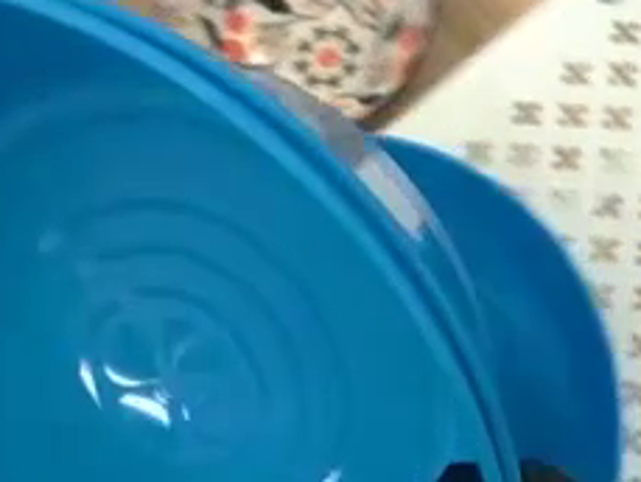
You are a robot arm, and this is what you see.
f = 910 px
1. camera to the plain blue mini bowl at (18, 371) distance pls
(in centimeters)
Approx. 14.7 centimetres
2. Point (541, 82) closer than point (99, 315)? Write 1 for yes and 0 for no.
0
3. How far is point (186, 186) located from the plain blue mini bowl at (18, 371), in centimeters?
Approx. 4.4 centimetres
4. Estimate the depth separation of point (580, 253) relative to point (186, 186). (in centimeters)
Approx. 10.4 centimetres
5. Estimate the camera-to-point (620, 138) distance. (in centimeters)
Approx. 23.9 centimetres
